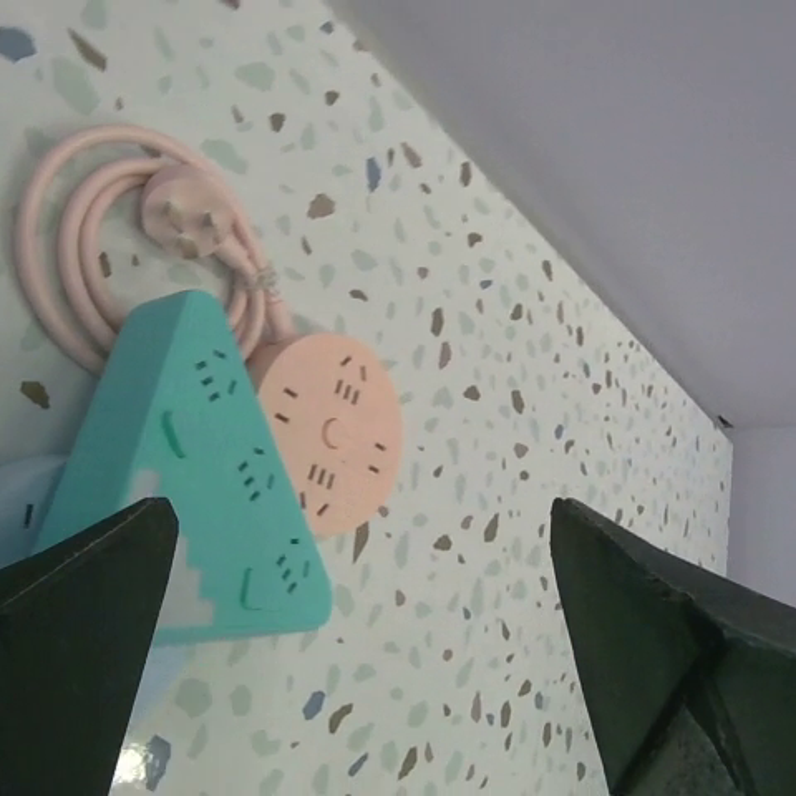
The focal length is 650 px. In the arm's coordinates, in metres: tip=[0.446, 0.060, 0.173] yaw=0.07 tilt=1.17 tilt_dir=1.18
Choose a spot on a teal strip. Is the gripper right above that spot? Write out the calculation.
Teal strip: pixel (211, 473)
Spot straight below the gripper: (80, 499)
Gap right in the image ≈ 0.020 m
Gap up in the image ≈ 0.011 m
Image right, in the arm's axes = (cos(yaw), sin(yaw)) = (cos(0.07), sin(0.07)) = (0.998, 0.070)
Image up, in the arm's axes = (-sin(yaw), cos(yaw)) = (-0.070, 0.998)
Move = gap right * image right + gap up * image up = 0.020 * (0.998, 0.070) + 0.011 * (-0.070, 0.998) = (0.019, 0.012) m
Target = tip + move = (0.446, 0.060) + (0.019, 0.012) = (0.465, 0.072) m
Length of the move = sqrt(0.019^2 + 0.012^2) = 0.022 m
Lined up (within 0.02 m)? 0.022 >= 0.02, so no
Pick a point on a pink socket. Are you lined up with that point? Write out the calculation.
Pink socket: pixel (332, 431)
Spot straight below the gripper: (80, 499)
Gap right in the image ≈ 0.106 m
Gap up in the image ≈ 0.032 m
Image right, in the arm's axes = (cos(yaw), sin(yaw)) = (cos(0.07), sin(0.07)) = (0.998, 0.070)
Image up, in the arm's axes = (-sin(yaw), cos(yaw)) = (-0.070, 0.998)
Move = gap right * image right + gap up * image up = 0.106 * (0.998, 0.070) + 0.032 * (-0.070, 0.998) = (0.104, 0.039) m
Target = tip + move = (0.446, 0.060) + (0.104, 0.039) = (0.550, 0.099) m
Length of the move = sqrt(0.104^2 + 0.039^2) = 0.111 m
Lined up (within 0.02 m)? 0.111 >= 0.02, so no
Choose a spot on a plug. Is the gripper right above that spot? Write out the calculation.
Plug: pixel (184, 203)
Spot straight below the gripper: (80, 499)
Gap right in the image ≈ 0.022 m
Gap up in the image ≈ 0.121 m
Image right, in the arm's axes = (cos(yaw), sin(yaw)) = (cos(0.07), sin(0.07)) = (0.998, 0.070)
Image up, in the arm's axes = (-sin(yaw), cos(yaw)) = (-0.070, 0.998)
Move = gap right * image right + gap up * image up = 0.022 * (0.998, 0.070) + 0.121 * (-0.070, 0.998) = (0.013, 0.122) m
Target = tip + move = (0.446, 0.060) + (0.013, 0.122) = (0.459, 0.182) m
Length of the move = sqrt(0.013^2 + 0.122^2) = 0.123 m
Lined up (within 0.02 m)? 0.123 >= 0.02, so no
